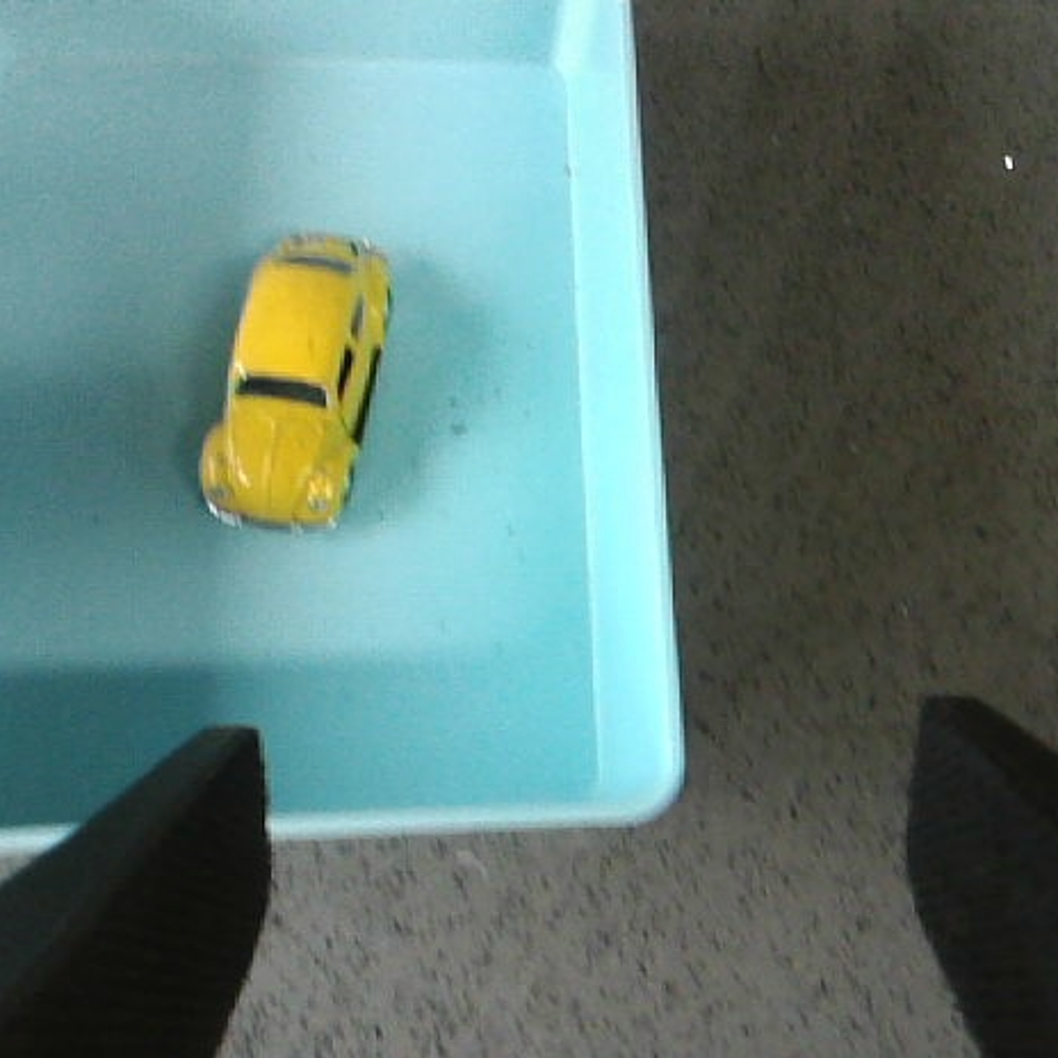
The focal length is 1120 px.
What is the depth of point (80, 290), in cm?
41.1
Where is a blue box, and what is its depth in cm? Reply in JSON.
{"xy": [448, 662], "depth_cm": 37.5}
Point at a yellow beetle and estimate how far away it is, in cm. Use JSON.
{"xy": [281, 450], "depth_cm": 36.0}
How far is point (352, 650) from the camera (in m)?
0.374
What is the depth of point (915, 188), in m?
0.462
